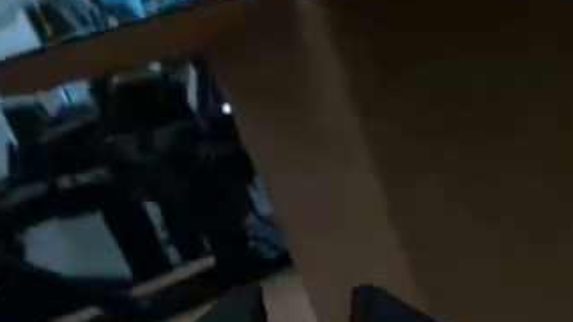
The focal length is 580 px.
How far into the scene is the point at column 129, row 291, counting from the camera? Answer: 76 cm, roughly.
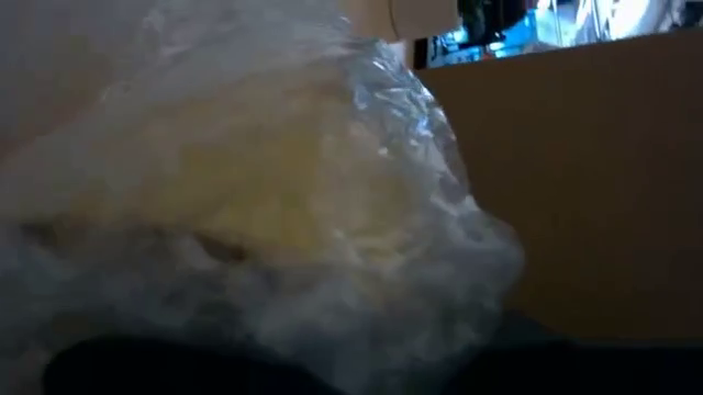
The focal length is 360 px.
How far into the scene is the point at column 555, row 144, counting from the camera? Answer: 14 cm, roughly.
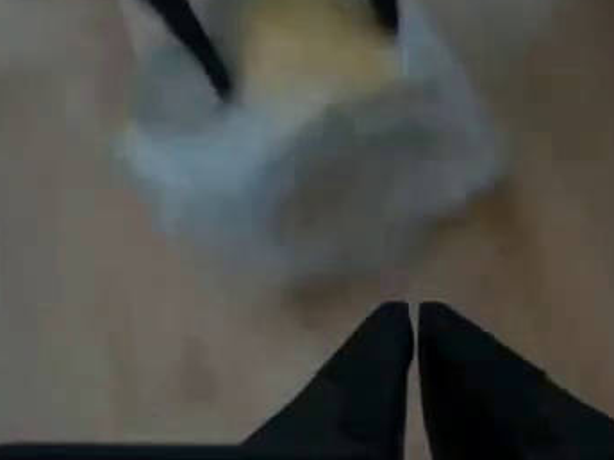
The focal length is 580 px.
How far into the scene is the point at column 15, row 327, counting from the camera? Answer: 27 cm, roughly.
